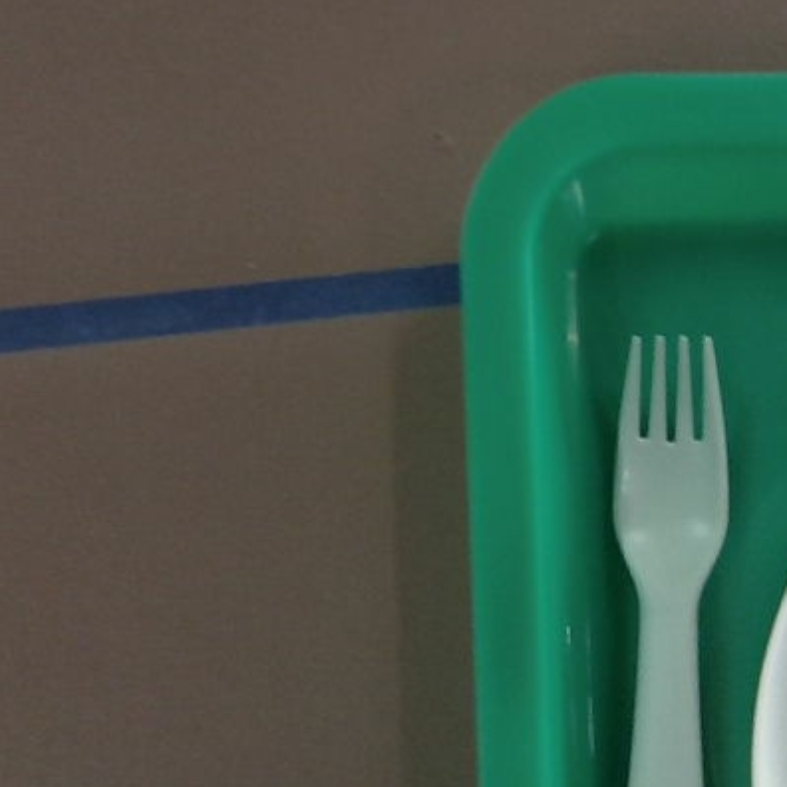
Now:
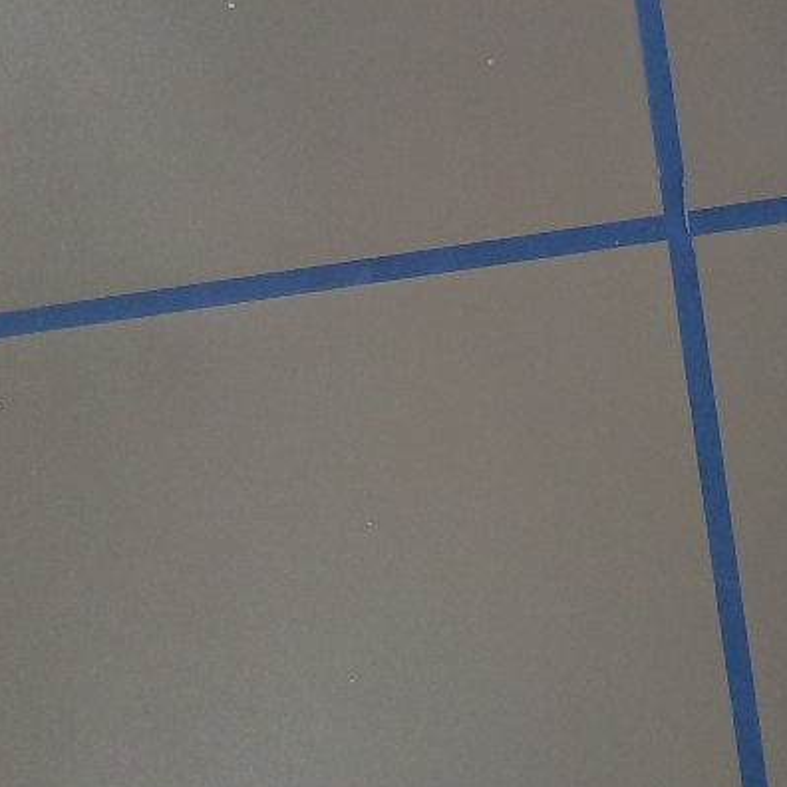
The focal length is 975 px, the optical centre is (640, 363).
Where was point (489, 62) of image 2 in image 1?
out of view
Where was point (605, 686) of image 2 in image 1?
out of view
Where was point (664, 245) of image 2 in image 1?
out of view
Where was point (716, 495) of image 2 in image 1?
out of view
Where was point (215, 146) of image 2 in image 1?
out of view
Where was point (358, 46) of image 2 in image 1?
out of view
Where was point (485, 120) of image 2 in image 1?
out of view
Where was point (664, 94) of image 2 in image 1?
out of view
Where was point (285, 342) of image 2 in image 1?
out of view
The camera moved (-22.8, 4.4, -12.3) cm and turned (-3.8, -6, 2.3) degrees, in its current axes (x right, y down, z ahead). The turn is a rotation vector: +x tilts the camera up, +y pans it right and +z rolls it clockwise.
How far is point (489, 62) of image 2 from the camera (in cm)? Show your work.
In image 1: out of view, so can't triangulate
Depth by eye ≈ 38.7 cm
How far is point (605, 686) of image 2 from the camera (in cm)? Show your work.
In image 1: out of view, so can't triangulate
Depth by eye ≈ 39.3 cm
